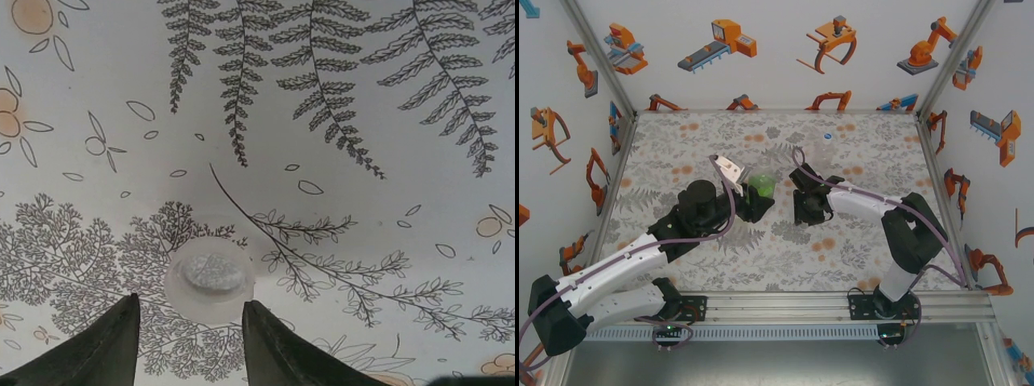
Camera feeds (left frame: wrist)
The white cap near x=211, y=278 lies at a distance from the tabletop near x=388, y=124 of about 8.0 cm.
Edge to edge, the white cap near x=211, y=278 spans 3.5 cm.
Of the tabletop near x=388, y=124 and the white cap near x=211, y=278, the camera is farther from the white cap.
